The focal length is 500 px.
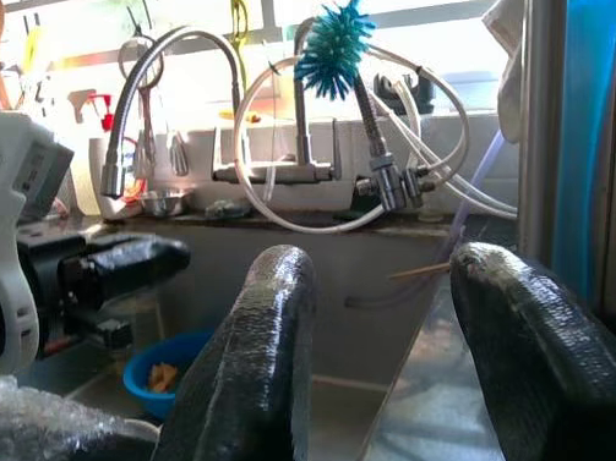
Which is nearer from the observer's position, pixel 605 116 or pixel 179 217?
pixel 605 116

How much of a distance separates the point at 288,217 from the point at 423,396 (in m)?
0.447

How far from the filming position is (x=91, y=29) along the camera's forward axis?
813 millimetres

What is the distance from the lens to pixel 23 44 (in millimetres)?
801

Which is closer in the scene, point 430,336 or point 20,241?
point 20,241

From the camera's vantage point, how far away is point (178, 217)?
2.412ft

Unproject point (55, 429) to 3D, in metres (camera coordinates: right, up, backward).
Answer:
(-0.115, -0.091, -0.226)

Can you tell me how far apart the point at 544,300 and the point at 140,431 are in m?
0.210

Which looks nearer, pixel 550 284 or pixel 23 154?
pixel 550 284

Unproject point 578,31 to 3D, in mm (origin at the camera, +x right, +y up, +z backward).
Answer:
(150, 111, -263)

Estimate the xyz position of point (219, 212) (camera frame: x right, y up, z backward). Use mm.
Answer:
(-123, 25, -688)

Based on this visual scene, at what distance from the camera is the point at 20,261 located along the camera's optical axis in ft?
0.732

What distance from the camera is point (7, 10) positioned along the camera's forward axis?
0.887 m

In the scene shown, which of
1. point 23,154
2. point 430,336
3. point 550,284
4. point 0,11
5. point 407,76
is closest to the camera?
point 550,284

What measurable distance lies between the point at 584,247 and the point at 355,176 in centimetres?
38.4

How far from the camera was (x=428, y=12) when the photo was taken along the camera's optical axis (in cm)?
58.7

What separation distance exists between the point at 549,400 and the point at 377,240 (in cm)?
53.7

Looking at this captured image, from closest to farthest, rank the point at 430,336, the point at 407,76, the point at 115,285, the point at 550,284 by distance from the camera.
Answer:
the point at 550,284 → the point at 115,285 → the point at 430,336 → the point at 407,76

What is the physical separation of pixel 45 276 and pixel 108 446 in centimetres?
8.1

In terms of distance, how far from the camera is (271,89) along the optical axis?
0.655 meters

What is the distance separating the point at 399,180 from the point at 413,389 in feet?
0.813

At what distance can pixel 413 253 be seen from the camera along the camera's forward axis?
577 mm

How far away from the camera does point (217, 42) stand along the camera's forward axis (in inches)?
25.10
